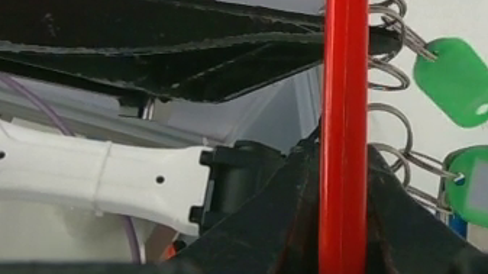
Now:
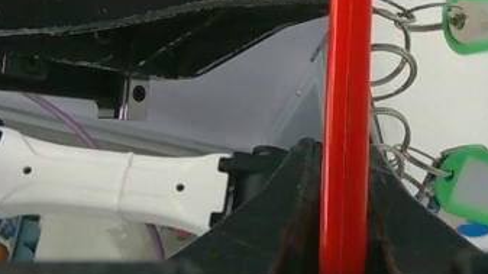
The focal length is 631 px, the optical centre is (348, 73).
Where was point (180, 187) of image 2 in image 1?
[160, 179]
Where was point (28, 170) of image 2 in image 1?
[1, 155]
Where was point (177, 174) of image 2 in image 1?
[157, 166]
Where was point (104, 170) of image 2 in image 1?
[81, 157]
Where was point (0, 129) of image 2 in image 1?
out of view
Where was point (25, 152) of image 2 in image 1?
out of view
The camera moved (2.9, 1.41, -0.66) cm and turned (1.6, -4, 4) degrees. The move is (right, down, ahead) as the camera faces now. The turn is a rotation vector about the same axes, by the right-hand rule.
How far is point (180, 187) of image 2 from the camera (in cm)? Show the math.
Match in image 1: (160, 179)
Lens distortion: small
Corrected for the turn = (160, 179) rotated by (-1.6, 4, -4) degrees = (214, 206)
Shift in x = 214 − 180 = 34 px
Pixels from centre = 214 − 348 = -134 px
Depth = (focal length × move right − pixels from centre × move ahead) ÷ shift = (631 × 2.9 − (-134) × (-0.66)) ÷ 34 = (1829.9 − 88.44) ÷ 34 = 1741.46 ÷ 34 = 51.2 cm
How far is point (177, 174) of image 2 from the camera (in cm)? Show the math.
Match in image 1: (157, 166)
Lens distortion: small
Corrected for the turn = (157, 166) rotated by (-1.6, 4, -4) degrees = (211, 194)
Shift in x = 211 − 177 = 34 px
Pixels from centre = 211 − 348 = -137 px
Depth = (focal length × move right − pixels from centre × move ahead) ÷ shift = (631 × 2.9 − (-137) × (-0.66)) ÷ 34 = (1829.9 − 90.42) ÷ 34 = 1739.48 ÷ 34 = 51.2 cm
